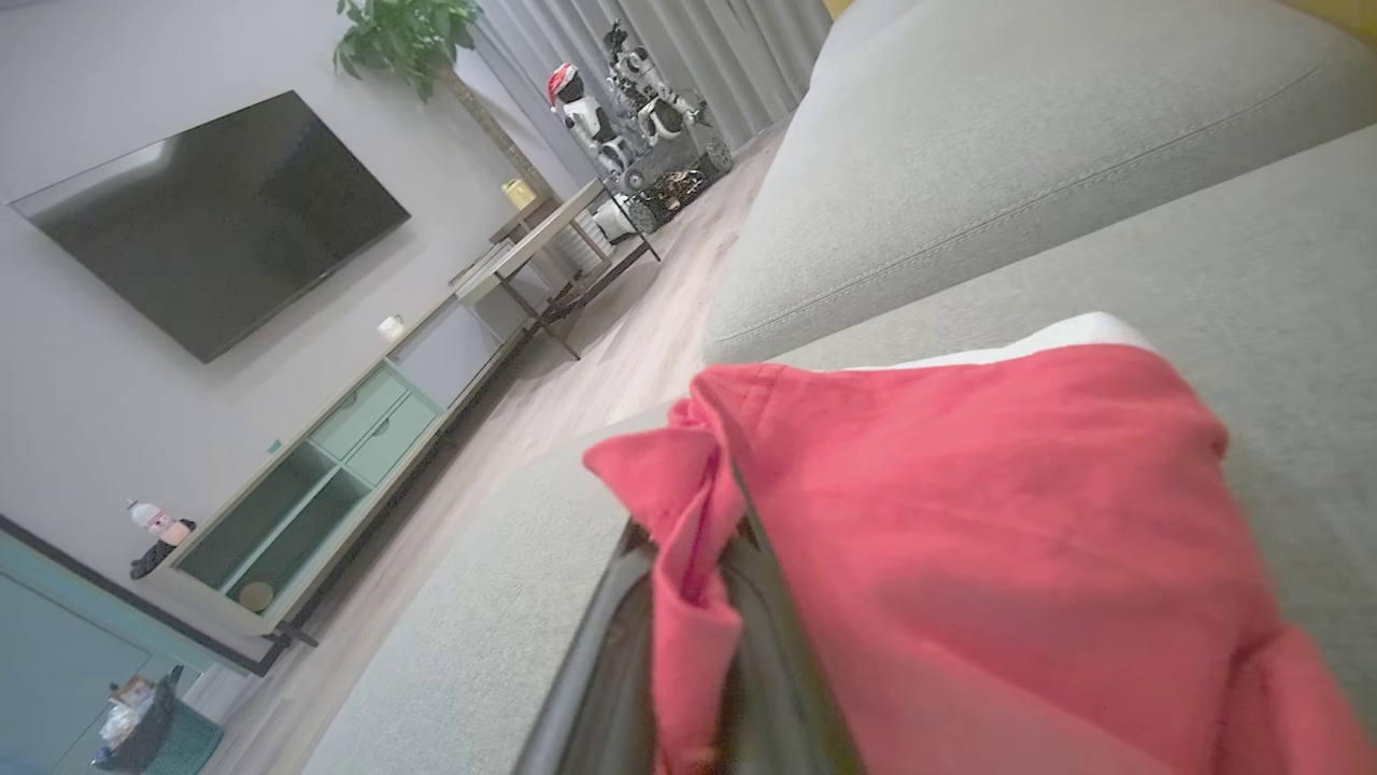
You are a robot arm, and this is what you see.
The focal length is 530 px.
The television located at (212, 222) has a width of 749 millimeters.
The distance from the camera to the television located at (212, 222) is 1986 millimeters.
From the look of it, the red garment located at (1006, 529) is 110 millimeters from the camera.
